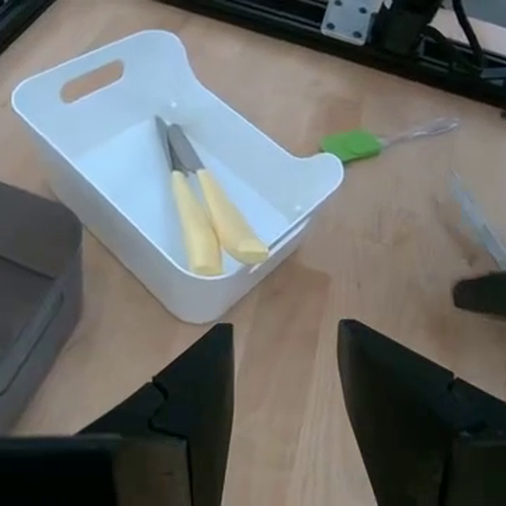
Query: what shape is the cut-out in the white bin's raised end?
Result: rounded oblong slot
Query: Report fingertip-to-white tub @ x=145, y=169 range. Measure in centimeters.
Result: 28.9 cm
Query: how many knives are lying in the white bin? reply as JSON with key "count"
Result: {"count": 2}
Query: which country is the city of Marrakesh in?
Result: Marrakesh is in Morocco.
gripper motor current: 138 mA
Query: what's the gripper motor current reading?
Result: 138 mA
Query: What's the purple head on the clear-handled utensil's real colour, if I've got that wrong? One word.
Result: Green
